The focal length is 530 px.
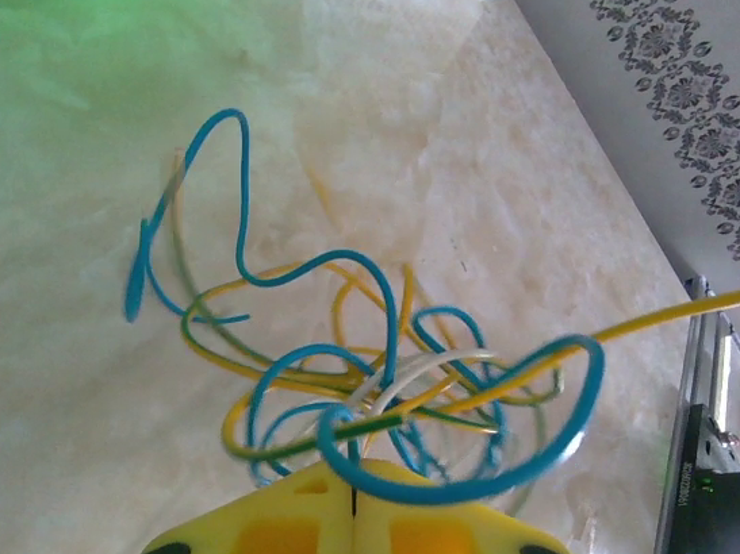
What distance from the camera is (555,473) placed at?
284 mm

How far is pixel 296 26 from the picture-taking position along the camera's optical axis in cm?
27.2

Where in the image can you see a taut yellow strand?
(697,308)

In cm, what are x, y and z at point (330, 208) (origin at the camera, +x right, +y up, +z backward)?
(-1.8, 3.1, -24.0)

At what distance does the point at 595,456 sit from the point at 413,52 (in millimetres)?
275

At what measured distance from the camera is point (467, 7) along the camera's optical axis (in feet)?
1.421

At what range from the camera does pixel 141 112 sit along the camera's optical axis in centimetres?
19.1

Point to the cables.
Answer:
[386, 373]

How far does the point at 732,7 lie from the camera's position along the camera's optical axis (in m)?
0.504

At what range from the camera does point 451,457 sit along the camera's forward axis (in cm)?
23.4

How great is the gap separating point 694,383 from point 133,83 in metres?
0.502

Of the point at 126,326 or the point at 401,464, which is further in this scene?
the point at 401,464

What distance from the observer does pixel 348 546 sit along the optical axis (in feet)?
0.207

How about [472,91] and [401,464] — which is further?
[472,91]

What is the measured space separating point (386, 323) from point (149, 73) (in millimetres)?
138

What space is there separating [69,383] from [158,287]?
1.62 inches

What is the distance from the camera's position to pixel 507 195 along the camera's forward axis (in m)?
0.362

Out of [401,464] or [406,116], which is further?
[406,116]

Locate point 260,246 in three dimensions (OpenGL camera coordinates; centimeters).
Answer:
(-4.3, 1.2, -20.6)
